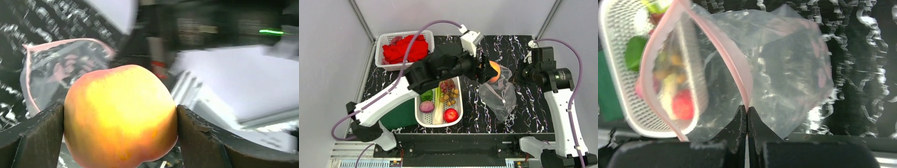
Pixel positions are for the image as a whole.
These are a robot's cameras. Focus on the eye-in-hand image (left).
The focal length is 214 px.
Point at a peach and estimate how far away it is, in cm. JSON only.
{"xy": [120, 120], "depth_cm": 11.9}
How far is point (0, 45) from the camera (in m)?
0.54
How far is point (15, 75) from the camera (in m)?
0.52
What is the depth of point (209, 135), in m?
0.09
